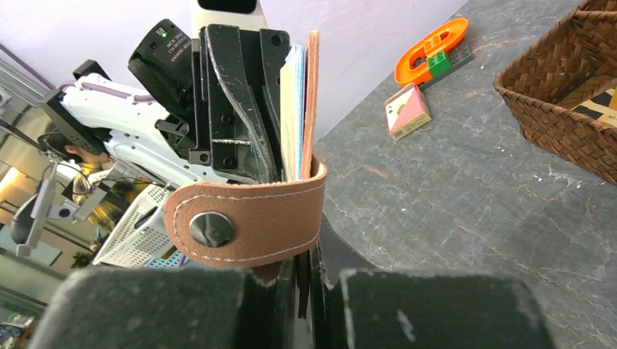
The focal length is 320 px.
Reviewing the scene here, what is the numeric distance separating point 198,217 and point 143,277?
40 millimetres

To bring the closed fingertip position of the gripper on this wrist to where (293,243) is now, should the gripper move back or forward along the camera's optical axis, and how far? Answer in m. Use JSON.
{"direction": "back", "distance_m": 0.066}

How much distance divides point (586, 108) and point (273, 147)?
32.0cm

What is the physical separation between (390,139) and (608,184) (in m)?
0.303

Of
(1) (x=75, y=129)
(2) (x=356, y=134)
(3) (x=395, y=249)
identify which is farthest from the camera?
(2) (x=356, y=134)

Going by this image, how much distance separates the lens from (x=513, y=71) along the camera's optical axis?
308 millimetres

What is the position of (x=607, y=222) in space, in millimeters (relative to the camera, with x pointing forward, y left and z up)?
(240, -231, -36)

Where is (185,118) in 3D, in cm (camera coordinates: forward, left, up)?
(32.9, 12.7, 6.0)

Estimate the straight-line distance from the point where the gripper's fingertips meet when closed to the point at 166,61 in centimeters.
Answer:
21.1

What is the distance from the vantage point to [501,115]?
381 mm

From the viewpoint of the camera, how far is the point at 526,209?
0.291 metres

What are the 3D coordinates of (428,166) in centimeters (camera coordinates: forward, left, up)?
(42.1, -16.2, 1.2)

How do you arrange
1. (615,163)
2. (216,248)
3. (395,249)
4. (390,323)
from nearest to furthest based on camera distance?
(390,323) → (216,248) → (615,163) → (395,249)

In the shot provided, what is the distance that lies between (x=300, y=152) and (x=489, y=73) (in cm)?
45.5

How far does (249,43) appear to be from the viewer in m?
0.212

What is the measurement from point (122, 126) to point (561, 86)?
0.513 m

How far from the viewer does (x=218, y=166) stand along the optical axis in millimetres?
211

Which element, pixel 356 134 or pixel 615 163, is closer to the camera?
pixel 615 163

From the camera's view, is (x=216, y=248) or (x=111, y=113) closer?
(x=216, y=248)

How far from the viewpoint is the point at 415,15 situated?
0.703 m

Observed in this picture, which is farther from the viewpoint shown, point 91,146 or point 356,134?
point 356,134

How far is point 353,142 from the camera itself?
24.45 inches

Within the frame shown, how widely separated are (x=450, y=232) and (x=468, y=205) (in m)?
0.036

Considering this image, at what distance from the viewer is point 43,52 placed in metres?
0.672

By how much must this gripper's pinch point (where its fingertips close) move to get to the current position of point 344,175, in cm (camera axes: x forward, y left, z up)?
(41.9, -6.9, 1.7)

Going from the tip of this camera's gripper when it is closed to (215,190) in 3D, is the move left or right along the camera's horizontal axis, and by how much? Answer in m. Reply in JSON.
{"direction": "left", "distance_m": 0.019}

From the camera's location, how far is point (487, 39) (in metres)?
0.502
